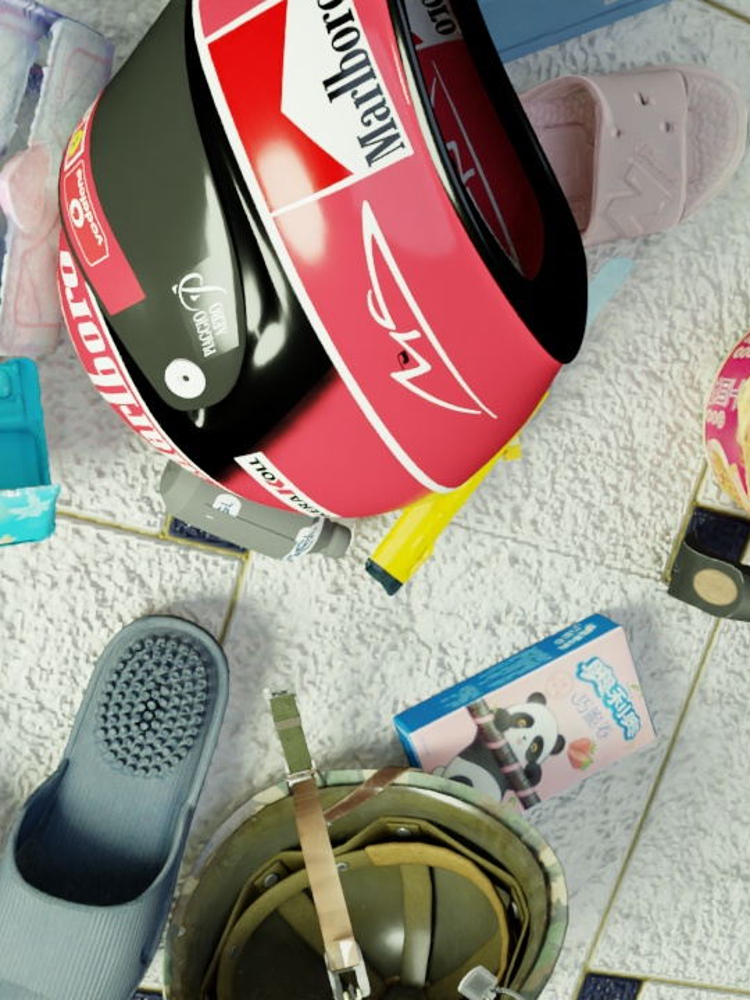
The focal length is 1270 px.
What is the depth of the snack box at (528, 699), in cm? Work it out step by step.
Endpoints: (408, 762), (630, 650)
Physical size ≈ 15.5 cm
Size in pixels = √((630 - 408)² + (762 - 650)²) = 249 px
Distance from the camera = focal length · physical size / size in pixels = 1270 · 15.5 / 249 = 79.1 cm
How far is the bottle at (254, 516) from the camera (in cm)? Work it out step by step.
Endpoints: (159, 484), (346, 553)
Physical size ≈ 11.0 cm
Size in pixels = √((346 - 159)² + (553 - 484)²) = 199 px
Distance from the camera = focal length · physical size / size in pixels = 1270 · 11.0 / 199 = 70.2 cm
